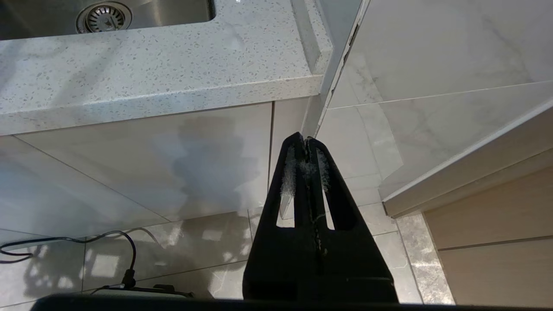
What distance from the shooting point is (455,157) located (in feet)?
1.986

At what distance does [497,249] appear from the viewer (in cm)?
72.3

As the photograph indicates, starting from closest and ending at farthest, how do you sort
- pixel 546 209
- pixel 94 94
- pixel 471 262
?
pixel 94 94
pixel 546 209
pixel 471 262

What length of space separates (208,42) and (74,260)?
0.959 m

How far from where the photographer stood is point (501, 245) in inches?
27.88

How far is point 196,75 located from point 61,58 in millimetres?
154

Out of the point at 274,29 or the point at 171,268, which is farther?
the point at 171,268

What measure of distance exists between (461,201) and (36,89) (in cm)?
98.8

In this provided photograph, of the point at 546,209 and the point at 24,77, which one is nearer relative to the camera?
the point at 24,77

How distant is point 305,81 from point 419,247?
3.194 feet

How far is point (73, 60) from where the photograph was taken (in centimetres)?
30.1

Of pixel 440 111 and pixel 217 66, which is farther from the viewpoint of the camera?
pixel 440 111

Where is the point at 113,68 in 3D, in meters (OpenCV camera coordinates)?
(-0.180, -0.098, 0.300)

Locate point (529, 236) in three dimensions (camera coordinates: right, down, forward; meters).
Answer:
(0.589, 0.183, 0.625)

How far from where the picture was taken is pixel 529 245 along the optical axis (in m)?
0.630

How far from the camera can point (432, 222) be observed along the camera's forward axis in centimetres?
97.6

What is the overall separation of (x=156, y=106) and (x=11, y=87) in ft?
0.491

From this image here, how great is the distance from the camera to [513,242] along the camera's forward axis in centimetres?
67.3

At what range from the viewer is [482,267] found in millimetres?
794

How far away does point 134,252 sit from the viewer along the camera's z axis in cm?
92.7

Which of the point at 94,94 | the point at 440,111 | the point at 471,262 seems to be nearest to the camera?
the point at 94,94

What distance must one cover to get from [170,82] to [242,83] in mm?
77

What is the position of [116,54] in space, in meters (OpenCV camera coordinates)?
(-0.181, -0.116, 0.307)
